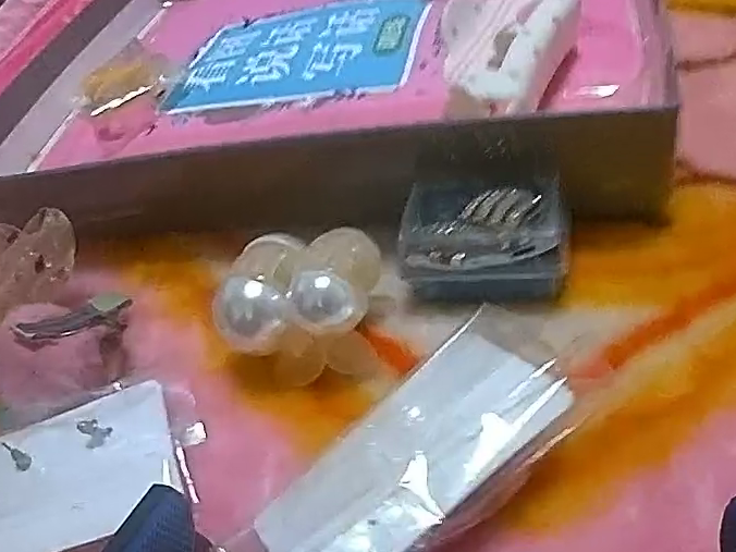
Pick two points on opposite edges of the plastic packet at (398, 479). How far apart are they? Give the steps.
True size ≈ 3.1 cm
Edges: (352, 429), (452, 537)
Size in pixels = √((452 − 352)² + (537 − 429)²) = 147 px
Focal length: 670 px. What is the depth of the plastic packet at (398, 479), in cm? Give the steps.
Distance from the camera = focal length × true size ÷ size in pixels = 670 × 3.1 ÷ 147 = 14.1 cm
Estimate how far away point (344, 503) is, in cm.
13.2
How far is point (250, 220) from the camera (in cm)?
21.5
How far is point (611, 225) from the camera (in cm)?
19.5
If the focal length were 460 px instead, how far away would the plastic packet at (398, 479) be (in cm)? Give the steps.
Distance from the camera = focal length × true size ÷ size in pixels = 460 × 3.1 ÷ 147 = 9.7 cm
